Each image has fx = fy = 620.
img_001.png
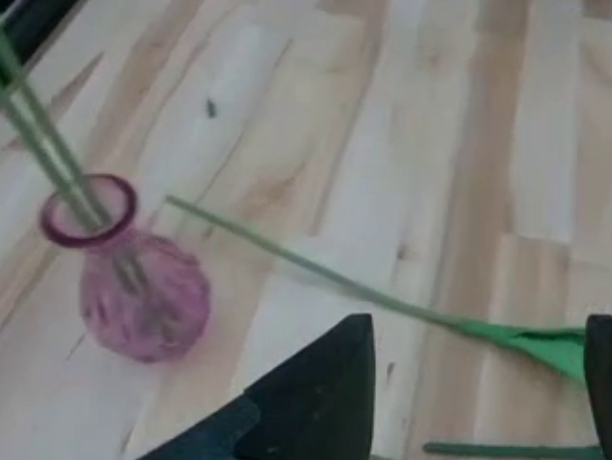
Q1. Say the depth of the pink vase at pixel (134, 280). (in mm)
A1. 294 mm

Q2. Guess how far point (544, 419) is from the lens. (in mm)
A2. 306 mm

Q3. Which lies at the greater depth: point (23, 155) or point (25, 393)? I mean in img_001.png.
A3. Point (23, 155)

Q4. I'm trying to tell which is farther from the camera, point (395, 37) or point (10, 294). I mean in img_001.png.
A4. Point (395, 37)

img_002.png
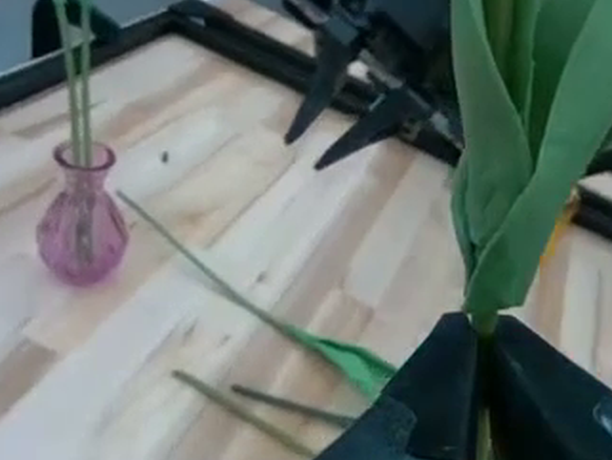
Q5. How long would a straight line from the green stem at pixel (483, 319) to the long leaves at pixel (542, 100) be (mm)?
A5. 39 mm

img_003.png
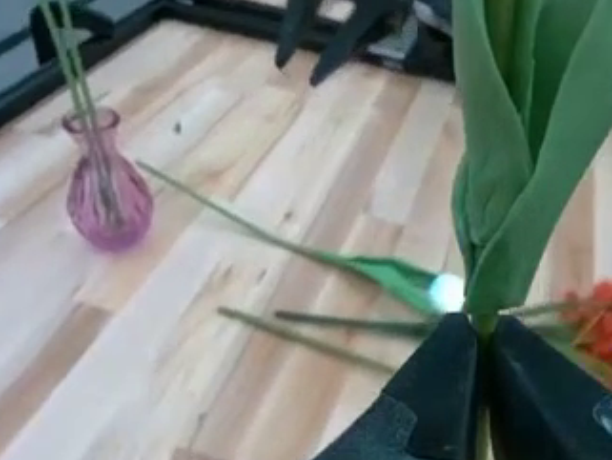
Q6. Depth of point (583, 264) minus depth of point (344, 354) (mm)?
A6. 76 mm

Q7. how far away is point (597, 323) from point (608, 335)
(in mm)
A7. 14 mm

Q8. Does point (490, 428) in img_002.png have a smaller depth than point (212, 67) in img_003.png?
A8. Yes

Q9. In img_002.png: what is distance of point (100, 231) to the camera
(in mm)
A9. 481 mm

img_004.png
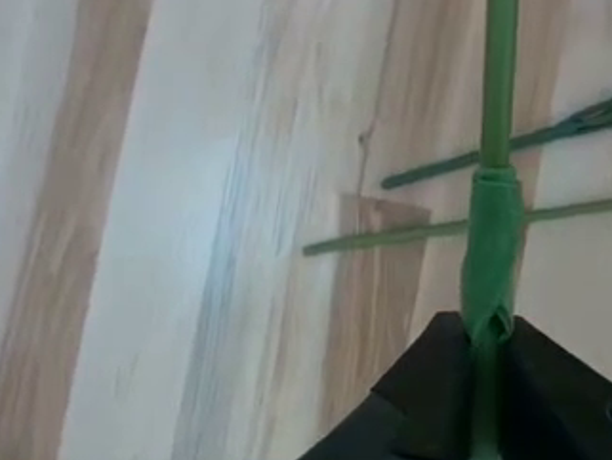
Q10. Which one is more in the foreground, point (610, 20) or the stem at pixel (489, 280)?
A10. The stem at pixel (489, 280)

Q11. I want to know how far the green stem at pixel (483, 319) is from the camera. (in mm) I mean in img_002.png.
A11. 99 mm

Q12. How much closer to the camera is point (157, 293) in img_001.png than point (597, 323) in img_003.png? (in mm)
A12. 120 mm

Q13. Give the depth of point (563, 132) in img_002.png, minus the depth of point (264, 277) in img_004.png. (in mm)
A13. -174 mm

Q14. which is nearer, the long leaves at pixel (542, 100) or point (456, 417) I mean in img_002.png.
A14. Point (456, 417)

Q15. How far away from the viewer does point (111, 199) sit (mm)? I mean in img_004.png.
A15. 272 mm

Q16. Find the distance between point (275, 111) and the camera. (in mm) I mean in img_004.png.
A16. 269 mm

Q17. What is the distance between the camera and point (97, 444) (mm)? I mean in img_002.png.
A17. 418 mm

